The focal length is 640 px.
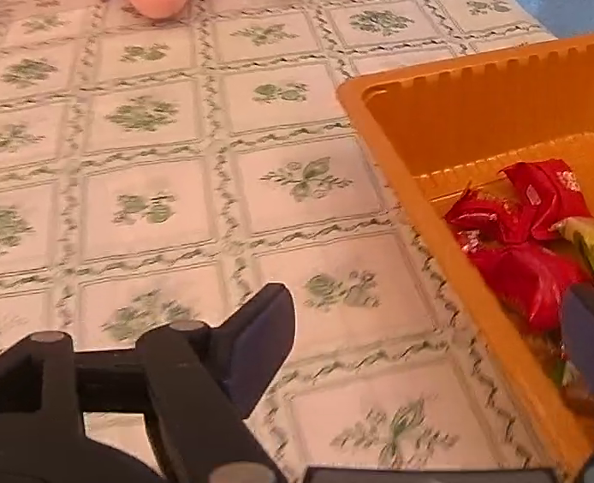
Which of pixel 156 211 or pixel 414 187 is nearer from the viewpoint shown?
pixel 414 187

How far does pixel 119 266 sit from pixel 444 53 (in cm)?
30.1

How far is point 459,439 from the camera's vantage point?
0.902ft

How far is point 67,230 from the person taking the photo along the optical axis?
0.375m

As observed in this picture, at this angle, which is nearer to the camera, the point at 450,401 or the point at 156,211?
the point at 450,401

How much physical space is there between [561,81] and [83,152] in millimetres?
326

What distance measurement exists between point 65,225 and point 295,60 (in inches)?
8.57

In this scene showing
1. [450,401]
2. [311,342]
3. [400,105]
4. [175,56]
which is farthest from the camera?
[175,56]

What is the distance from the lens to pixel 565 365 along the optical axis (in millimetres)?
277

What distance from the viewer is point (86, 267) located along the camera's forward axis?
1.167 ft

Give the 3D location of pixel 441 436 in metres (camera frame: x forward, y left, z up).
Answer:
(0.277, -0.062, -0.090)

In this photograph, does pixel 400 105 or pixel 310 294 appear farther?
pixel 400 105

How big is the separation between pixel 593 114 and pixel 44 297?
373 mm

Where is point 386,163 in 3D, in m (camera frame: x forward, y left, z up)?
(0.309, -0.043, 0.038)

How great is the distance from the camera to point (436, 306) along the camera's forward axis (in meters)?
0.327

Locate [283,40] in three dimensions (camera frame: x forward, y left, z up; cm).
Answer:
(50.2, 1.4, 16.1)

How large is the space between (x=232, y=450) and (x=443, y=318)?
0.263m

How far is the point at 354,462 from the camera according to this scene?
0.273 m

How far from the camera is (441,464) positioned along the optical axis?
26.9 centimetres

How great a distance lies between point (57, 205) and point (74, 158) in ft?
0.135

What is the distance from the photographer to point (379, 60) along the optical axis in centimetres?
47.7

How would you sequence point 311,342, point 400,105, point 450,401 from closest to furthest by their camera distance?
point 450,401
point 311,342
point 400,105

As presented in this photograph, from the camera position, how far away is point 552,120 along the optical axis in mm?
398
